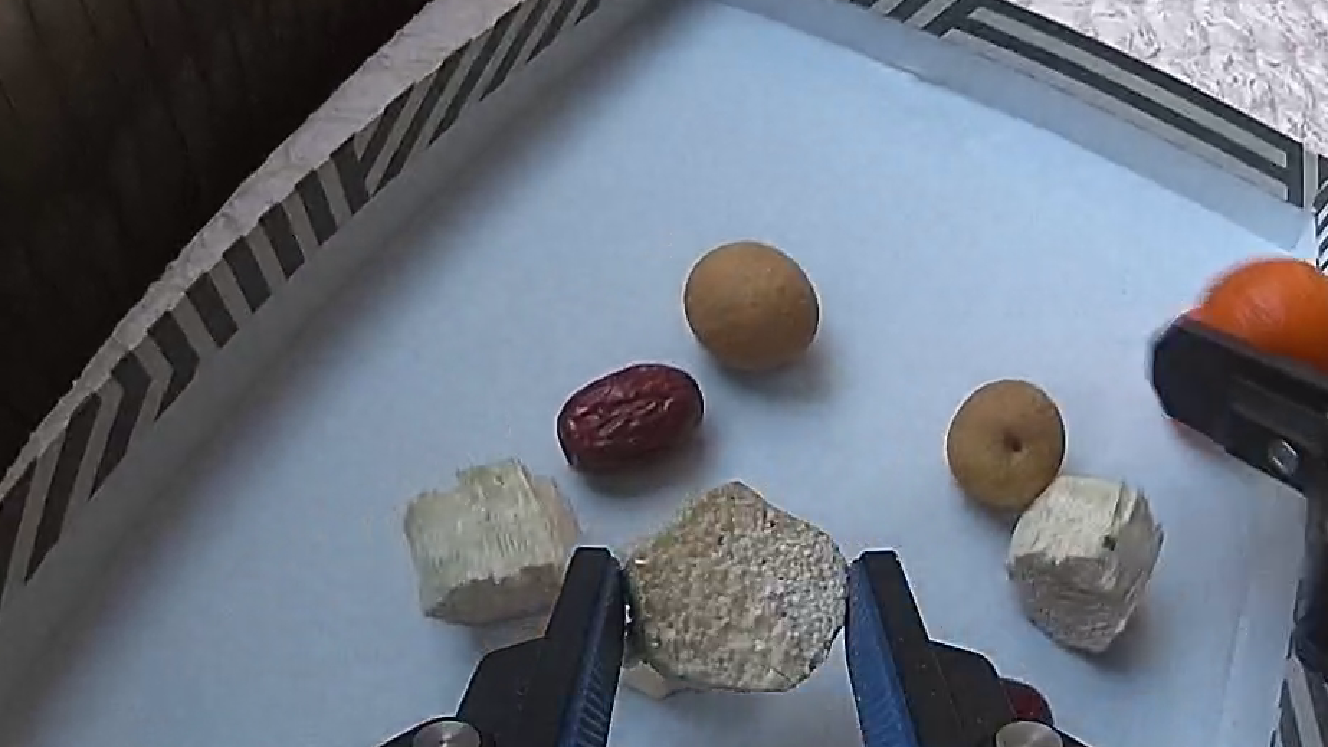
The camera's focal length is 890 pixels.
Question: Which way does the small tan fruit near 1004,442 travel if it's shoved inward, toward the photo's middle, left or right?
a. left
b. right
Answer: a

Question: After rotating the picture half a turn, is the dark red date on the right or left of the small tan fruit near 1004,442?
a. right
b. left
Answer: a

Question: If the image is split into two equal columns numbered 0 and 1 from the right, which holds the striped tray near 243,278, column 0 or column 1?
a. column 1
b. column 0
Answer: a

Question: Would a line sliding down from the top of the photo reach the pale cube near 488,534 before the round brown fruit near 750,308?
a. no
b. yes
Answer: a

